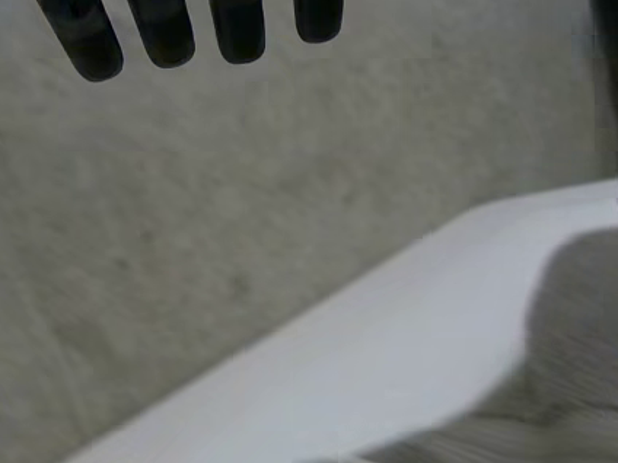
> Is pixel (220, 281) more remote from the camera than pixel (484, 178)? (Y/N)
N
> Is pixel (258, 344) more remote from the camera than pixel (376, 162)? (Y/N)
N
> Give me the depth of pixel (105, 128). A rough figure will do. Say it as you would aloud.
Twenty-five inches
